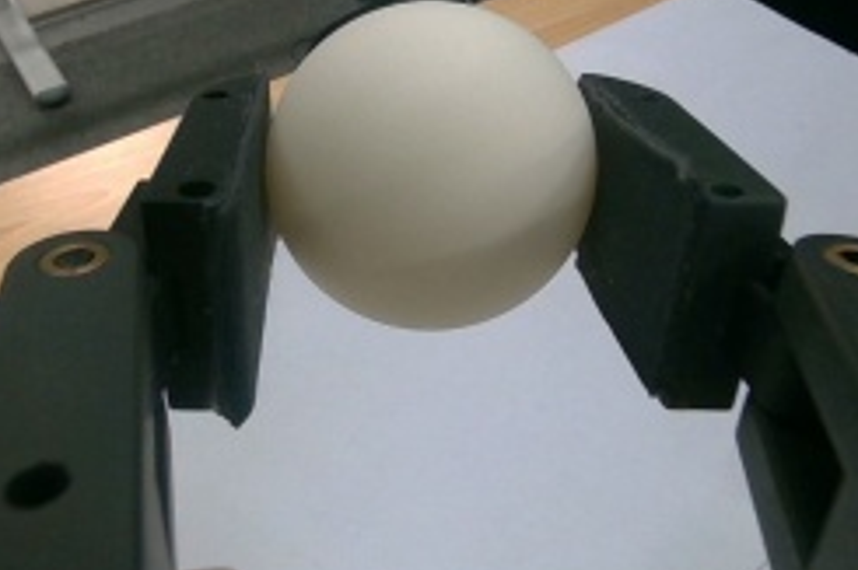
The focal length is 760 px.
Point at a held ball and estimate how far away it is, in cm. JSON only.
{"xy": [432, 162], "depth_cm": 9.7}
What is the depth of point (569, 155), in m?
0.103
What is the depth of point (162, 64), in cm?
168.1
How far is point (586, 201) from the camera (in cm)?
10.6
